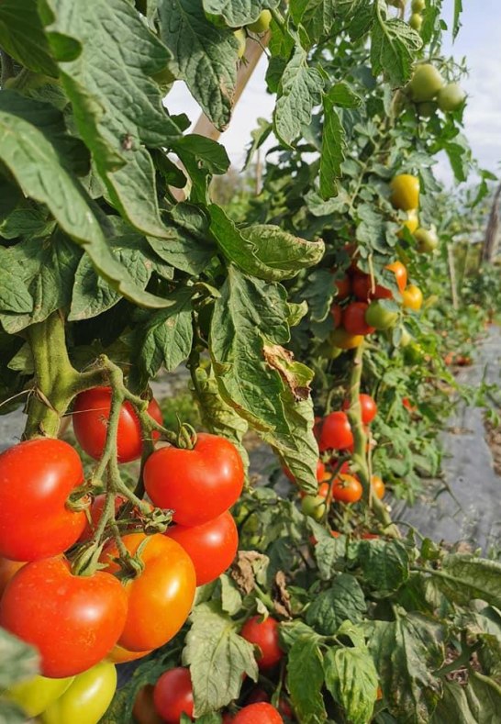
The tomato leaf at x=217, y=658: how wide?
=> The physical width of the tomato leaf at x=217, y=658 comes out to 6.8 cm.
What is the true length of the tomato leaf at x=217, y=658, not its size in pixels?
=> The overall length of the tomato leaf at x=217, y=658 works out to 10.2 cm.
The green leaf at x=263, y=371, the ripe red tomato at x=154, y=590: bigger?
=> When the green leaf at x=263, y=371 is compared to the ripe red tomato at x=154, y=590, the one with the greater longest dimension is the green leaf.
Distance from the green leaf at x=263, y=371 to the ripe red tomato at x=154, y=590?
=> The real-world distance between the ripe red tomato at x=154, y=590 and the green leaf at x=263, y=371 is approximately 14.8 cm.
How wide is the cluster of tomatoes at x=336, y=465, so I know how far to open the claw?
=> For the cluster of tomatoes at x=336, y=465, the width is 14.8 cm.
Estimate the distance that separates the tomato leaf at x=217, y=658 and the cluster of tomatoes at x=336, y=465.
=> The distance of the tomato leaf at x=217, y=658 from the cluster of tomatoes at x=336, y=465 is about 44.5 cm.
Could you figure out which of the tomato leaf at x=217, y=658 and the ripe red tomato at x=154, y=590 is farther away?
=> Measured from the camera, the farther of the tomato leaf at x=217, y=658 and the ripe red tomato at x=154, y=590 is the tomato leaf.
